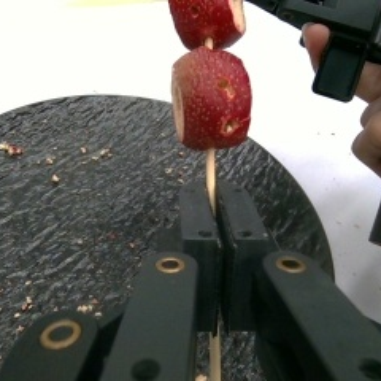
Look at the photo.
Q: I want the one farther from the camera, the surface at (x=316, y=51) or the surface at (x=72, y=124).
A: surface at (x=72, y=124)
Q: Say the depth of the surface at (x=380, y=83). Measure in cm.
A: 15.5
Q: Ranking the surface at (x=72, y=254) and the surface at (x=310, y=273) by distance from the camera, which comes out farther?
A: surface at (x=72, y=254)
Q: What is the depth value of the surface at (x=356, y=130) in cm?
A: 32.3
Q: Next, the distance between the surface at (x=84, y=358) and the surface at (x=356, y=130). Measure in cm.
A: 32.9
